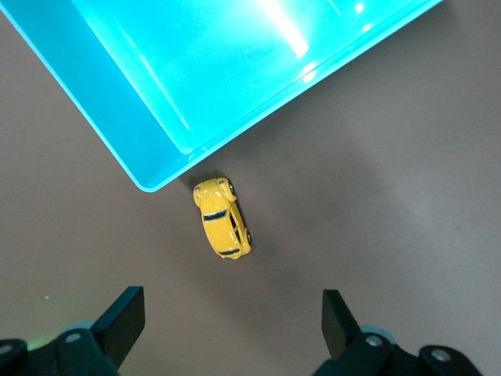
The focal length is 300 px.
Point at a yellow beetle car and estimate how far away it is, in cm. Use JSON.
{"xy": [222, 218], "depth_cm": 35.8}
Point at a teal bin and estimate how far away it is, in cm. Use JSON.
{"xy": [236, 71], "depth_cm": 33.1}
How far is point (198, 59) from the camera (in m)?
0.332
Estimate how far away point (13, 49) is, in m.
0.351
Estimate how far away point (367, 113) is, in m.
0.327
